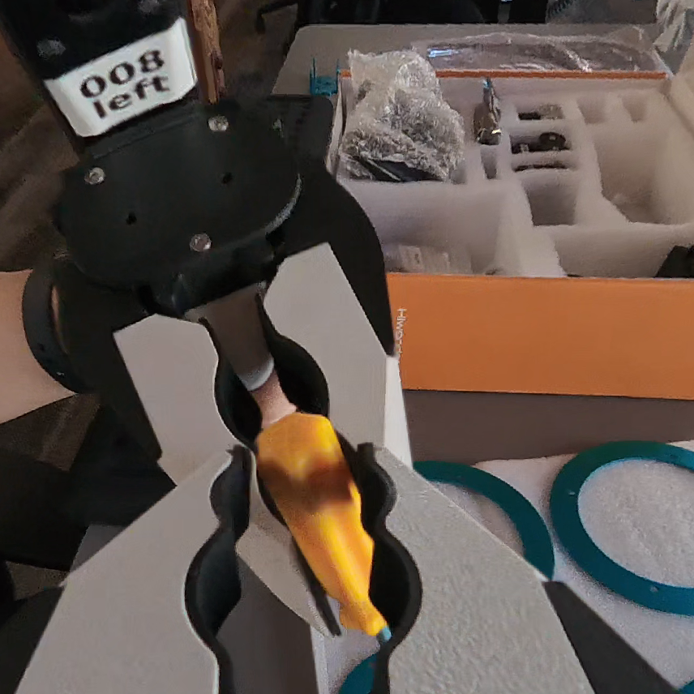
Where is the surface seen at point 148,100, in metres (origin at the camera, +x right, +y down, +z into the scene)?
(-0.058, -0.066, 0.209)

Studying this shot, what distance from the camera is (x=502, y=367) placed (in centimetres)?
43.1

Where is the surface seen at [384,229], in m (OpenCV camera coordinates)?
(0.027, -0.078, 0.535)

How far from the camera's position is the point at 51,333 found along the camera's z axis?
311 mm

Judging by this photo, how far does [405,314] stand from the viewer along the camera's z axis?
1.341ft

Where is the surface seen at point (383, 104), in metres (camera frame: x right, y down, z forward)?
(0.024, -0.165, 0.543)

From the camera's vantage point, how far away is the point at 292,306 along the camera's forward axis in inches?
7.40

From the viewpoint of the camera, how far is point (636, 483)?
0.38 m

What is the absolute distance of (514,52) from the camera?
37.93 inches

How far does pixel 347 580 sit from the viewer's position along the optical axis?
0.14 metres

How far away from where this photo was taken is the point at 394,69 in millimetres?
576

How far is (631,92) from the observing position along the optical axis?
645 mm
